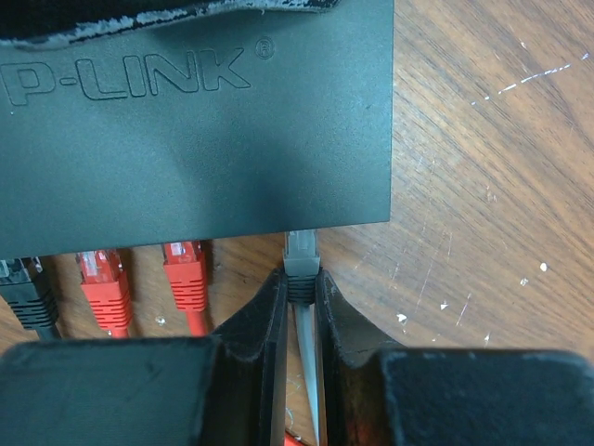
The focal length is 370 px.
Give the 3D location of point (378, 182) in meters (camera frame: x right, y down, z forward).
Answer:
(0.024, -0.015, 0.119)

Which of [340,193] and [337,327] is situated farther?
[340,193]

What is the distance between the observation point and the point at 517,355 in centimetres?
3.4

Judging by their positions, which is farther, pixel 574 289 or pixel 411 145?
pixel 574 289

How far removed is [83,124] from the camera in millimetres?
103

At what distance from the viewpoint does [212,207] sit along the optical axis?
11.6cm

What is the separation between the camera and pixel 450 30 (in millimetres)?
122

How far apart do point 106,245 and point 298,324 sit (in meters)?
0.078

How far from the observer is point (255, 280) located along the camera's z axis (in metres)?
0.152

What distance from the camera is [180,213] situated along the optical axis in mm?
116

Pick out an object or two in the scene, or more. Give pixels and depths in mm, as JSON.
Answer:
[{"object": "grey plug", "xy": [301, 265], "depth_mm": 135}]

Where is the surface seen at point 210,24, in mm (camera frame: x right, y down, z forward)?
(-25, -55, 97)

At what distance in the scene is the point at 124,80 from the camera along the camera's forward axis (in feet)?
0.324

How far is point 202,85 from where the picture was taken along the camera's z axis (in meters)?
0.103

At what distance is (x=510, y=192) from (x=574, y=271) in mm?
56

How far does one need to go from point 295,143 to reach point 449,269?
3.64 inches

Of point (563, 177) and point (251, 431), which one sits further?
point (563, 177)

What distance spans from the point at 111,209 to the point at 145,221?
0.011 metres
